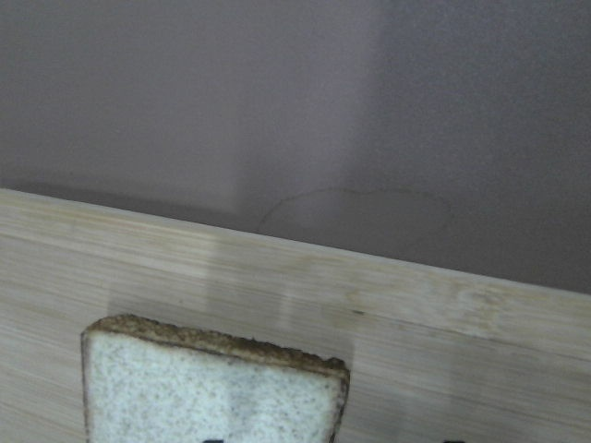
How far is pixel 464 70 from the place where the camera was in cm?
15.4

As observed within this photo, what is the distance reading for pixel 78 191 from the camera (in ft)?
0.68

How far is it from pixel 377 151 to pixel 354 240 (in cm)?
3.6

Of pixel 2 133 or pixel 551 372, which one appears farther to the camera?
pixel 2 133

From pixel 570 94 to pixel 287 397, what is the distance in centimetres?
14.4

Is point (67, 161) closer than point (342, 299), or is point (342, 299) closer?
point (342, 299)

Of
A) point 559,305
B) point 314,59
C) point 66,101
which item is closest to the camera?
point 559,305

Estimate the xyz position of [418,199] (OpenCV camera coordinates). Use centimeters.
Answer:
(4.7, -0.8, 16.3)

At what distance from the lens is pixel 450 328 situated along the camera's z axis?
148mm

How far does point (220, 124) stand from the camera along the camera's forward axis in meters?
0.18

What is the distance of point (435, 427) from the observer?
0.15 meters

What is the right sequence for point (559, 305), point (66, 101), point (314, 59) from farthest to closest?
point (66, 101) → point (314, 59) → point (559, 305)

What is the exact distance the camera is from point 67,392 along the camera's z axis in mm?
200

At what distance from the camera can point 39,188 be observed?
215 mm

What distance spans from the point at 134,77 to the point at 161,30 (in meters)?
0.02

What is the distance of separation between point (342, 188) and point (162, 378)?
10.3 cm

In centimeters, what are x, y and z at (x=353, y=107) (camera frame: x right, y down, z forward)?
(2.2, -4.4, 16.6)

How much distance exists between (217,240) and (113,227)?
0.05 metres

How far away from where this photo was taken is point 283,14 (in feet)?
0.56

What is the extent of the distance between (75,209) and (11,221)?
37 millimetres

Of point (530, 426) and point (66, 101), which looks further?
point (66, 101)

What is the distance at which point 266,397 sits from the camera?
154mm

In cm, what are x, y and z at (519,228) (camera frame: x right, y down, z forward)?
(8.0, 0.3, 15.4)
